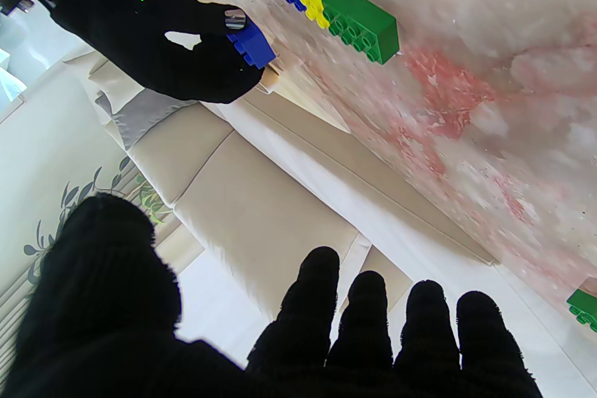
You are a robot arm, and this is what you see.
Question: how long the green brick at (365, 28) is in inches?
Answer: Measured end to end, the green brick at (365, 28) is approximately 2.7 inches.

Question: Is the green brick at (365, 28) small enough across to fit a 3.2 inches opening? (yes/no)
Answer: yes

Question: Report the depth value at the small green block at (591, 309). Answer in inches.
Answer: The distance between the lens and the small green block at (591, 309) is 12.7 inches.

